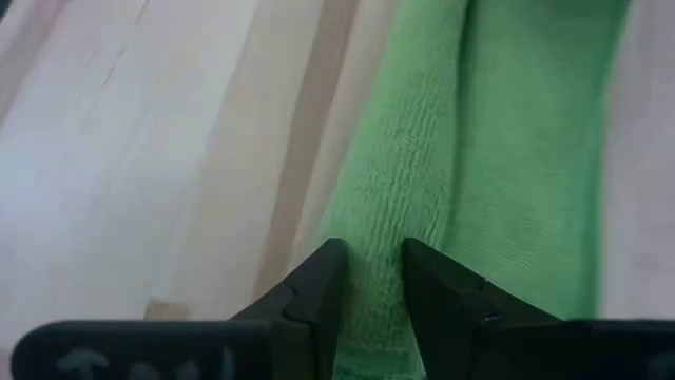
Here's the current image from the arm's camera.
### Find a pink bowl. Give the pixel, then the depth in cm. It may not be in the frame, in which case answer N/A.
N/A

